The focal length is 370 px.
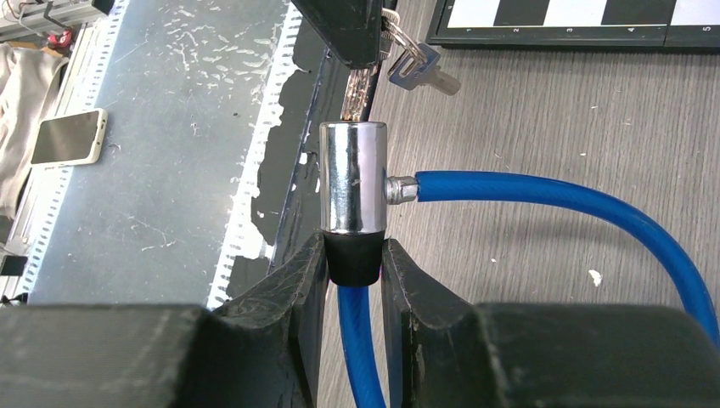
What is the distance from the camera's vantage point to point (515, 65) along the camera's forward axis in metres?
0.284

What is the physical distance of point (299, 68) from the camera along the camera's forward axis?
37.9 cm

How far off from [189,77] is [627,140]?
46.2 centimetres

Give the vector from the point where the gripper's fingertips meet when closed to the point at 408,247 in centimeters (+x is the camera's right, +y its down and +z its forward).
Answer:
(4.0, 1.7, 14.3)

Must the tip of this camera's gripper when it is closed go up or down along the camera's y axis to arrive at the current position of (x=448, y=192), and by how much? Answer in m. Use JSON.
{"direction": "up", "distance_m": 0.022}

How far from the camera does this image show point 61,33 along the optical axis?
0.656 metres

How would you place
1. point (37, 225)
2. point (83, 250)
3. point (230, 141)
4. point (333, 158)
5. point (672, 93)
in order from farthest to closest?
point (37, 225)
point (83, 250)
point (230, 141)
point (672, 93)
point (333, 158)

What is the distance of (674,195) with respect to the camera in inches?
8.85

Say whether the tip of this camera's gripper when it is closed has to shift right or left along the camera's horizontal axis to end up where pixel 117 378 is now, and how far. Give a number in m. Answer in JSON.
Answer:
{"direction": "left", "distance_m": 0.017}

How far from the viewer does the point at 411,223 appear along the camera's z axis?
0.969 feet

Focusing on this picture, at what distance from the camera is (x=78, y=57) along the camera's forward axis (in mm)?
597

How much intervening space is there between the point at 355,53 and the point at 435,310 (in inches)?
3.45

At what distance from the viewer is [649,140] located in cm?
23.6

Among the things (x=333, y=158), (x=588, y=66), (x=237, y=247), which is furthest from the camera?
(x=237, y=247)

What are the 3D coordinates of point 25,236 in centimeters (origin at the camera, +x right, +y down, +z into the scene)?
(-51.0, 4.8, 55.0)

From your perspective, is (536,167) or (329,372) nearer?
(536,167)

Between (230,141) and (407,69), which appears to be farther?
(230,141)

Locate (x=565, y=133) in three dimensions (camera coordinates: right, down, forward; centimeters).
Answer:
(14.5, -5.1, 25.9)

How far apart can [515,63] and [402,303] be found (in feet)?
0.872

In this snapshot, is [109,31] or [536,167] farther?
[109,31]

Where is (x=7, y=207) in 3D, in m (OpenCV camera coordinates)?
(-0.714, 0.005, 0.732)

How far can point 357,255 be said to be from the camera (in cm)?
13.1

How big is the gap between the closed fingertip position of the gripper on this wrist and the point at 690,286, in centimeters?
16.2

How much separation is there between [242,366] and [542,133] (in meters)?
0.271

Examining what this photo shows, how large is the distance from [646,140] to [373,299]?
0.220 meters

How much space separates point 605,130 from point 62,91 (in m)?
0.757

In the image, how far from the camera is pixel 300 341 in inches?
3.11
